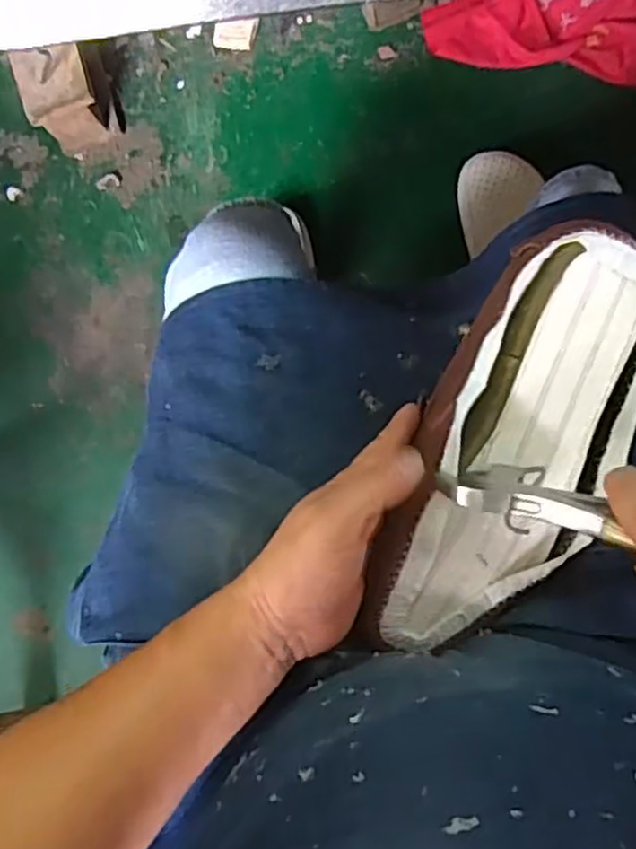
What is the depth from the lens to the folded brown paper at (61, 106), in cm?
100.8
